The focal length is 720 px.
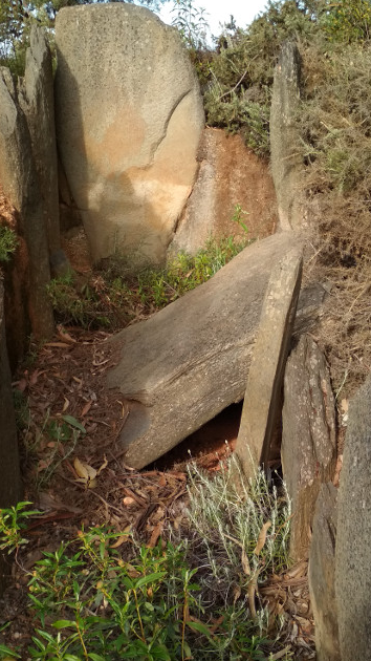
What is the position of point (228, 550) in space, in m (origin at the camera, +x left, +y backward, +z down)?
(-0.24, -3.91, 1.21)

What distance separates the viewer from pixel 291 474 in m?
4.12

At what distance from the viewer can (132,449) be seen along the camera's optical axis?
4689 mm

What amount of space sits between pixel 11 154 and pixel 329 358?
8.63 feet

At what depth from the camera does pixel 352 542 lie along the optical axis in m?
2.49

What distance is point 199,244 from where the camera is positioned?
657 cm

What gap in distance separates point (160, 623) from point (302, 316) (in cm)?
227

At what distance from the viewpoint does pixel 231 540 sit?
158 inches

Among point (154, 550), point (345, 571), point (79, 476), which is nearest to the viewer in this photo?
point (345, 571)

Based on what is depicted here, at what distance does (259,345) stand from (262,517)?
1032 millimetres

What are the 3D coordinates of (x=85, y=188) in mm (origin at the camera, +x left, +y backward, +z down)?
(915, -6559, -1296)

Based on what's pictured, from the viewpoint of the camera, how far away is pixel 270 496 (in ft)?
14.0

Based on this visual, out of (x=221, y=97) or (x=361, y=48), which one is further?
(x=221, y=97)

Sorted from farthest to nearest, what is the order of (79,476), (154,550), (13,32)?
(13,32), (79,476), (154,550)

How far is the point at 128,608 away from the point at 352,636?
3.25ft

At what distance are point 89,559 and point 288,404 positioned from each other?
58.4 inches

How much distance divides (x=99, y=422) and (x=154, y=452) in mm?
484

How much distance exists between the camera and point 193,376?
15.6 ft

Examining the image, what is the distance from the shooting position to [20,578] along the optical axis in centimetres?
383

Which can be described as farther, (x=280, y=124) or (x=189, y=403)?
(x=280, y=124)

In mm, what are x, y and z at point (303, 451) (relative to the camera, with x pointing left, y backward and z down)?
(-669, -4061, 688)

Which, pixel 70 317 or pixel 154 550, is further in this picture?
pixel 70 317

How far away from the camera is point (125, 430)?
4808 mm
